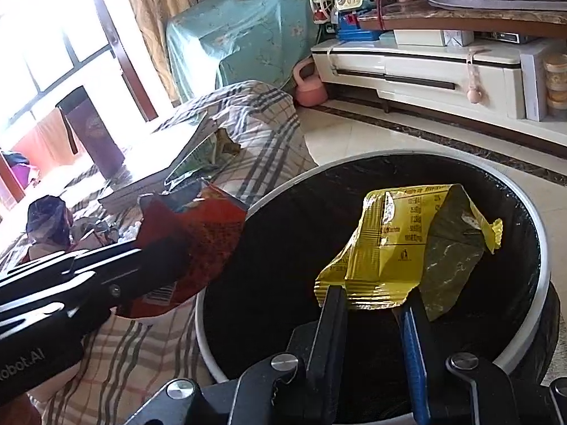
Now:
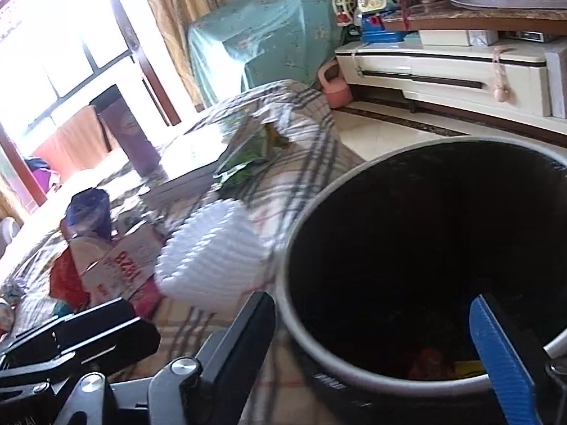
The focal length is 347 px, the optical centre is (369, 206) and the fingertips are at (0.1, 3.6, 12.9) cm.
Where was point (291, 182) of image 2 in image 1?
[235, 191]
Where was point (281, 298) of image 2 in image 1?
[196, 319]
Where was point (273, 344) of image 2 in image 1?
[193, 362]
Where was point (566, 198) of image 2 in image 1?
[507, 216]
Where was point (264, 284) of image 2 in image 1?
[194, 299]
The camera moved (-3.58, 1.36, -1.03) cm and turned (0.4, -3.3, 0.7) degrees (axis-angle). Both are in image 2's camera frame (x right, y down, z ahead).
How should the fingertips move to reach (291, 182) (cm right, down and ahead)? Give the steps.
Same point in image 1: (235, 191)
Lens distortion: too large to triangulate
Estimated depth ≈ 34.0 cm
Right of the camera ≈ -7.8 cm
Down from the camera ≈ -2.4 cm
Offset = (right, down, depth) − fingertips = (-7.8, -2.4, 34.0) − (0.1, 3.6, 12.9) = (-7.9, -6.0, 21.1) cm
Between the fingers? no
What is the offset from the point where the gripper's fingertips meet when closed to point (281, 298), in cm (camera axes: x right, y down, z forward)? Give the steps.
Same point in image 1: (196, 319)
Lens distortion: too large to triangulate
Estimated depth ≈ 18.3 cm
Right of the camera ≈ -4.9 cm
Down from the camera ≈ 5.1 cm
Offset = (right, down, depth) − fingertips = (-4.9, 5.1, 18.3) − (0.1, 3.6, 12.9) = (-5.0, 1.5, 5.4) cm
Between the fingers? no
